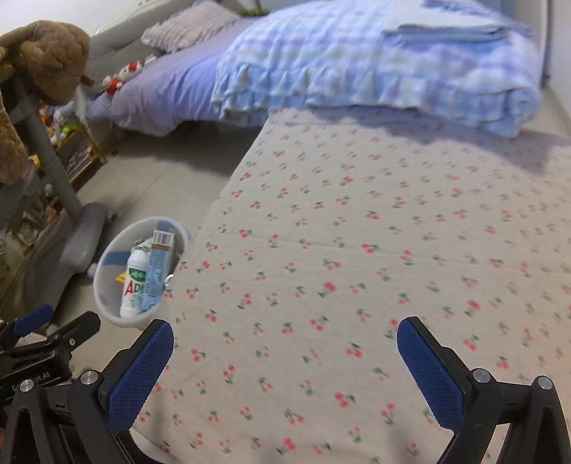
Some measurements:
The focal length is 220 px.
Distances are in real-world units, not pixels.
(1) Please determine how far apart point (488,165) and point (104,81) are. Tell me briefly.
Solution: Around 164.6 centimeters, point to point.
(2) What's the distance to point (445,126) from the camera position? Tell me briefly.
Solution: Point (445,126) sits about 36.0 centimeters away.
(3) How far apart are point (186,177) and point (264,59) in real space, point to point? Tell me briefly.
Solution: Roughly 65.0 centimeters.
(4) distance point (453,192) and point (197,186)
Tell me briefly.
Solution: Roughly 85.1 centimeters.
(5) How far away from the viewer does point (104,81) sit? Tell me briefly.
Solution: About 91.7 centimeters.
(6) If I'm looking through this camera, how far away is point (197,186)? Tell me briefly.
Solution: I'd say 90.5 centimeters.
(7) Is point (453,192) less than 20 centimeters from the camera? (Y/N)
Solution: N
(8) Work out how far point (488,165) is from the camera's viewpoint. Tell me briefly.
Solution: Depth: 29.4 centimeters.
